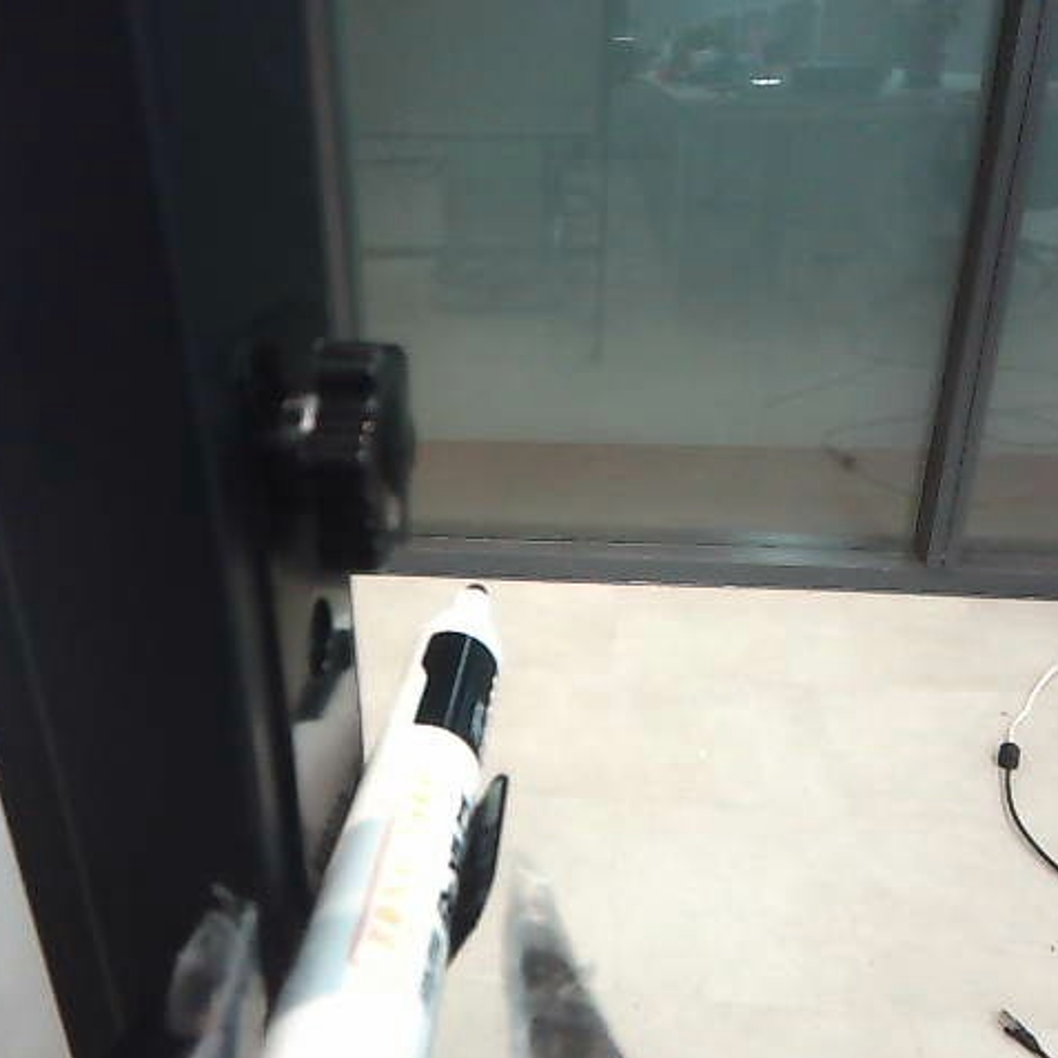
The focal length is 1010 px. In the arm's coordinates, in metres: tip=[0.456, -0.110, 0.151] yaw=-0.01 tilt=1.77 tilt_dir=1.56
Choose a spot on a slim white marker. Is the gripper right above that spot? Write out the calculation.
Slim white marker: at (400, 868)
Going straight down, the gripper lands at: (385, 954)
Error right in the image ≈ 0.001 m
Error up in the image ≈ 0.011 m
Image right, in the arm's axes = (cos(yaw), sin(yaw)) = (cos(-0.01), sin(-0.01)) = (1.000, -0.010)
Image up, in the arm's axes = (-sin(yaw), cos(yaw)) = (0.010, 1.000)
Move = error right × image right + error up × image up = 0.001 × (1.000, -0.010) + 0.011 × (0.010, 1.000) = (0.001, 0.011) m
Target = tip + move = (0.456, -0.110) + (0.001, 0.011) = (0.457, -0.099) m
Distance to move = √(0.001² + 0.011²) = 0.011 m
Lined up (within 0.02 m)? 0.011 < 0.02, so yes
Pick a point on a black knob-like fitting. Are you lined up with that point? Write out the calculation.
Black knob-like fitting: at (336, 433)
Going straight down, the gripper lands at: (385, 954)
Error right in the image ≈ -0.004 m
Error up in the image ≈ 0.011 m
Image right, in the arm's axes = (cos(yaw), sin(yaw)) = (cos(-0.01), sin(-0.01)) = (1.000, -0.010)
Image up, in the arm's axes = (-sin(yaw), cos(yaw)) = (0.010, 1.000)
Move = error right × image right + error up × image up = -0.004 × (1.000, -0.010) + 0.011 × (0.010, 1.000) = (-0.004, 0.011) m
Target = tip + move = (0.456, -0.110) + (-0.004, 0.011) = (0.452, -0.099) m
Distance to move = √((-0.004)² + 0.011²) = 0.012 m
Lined up (within 0.02 m)? 0.012 < 0.02, so yes
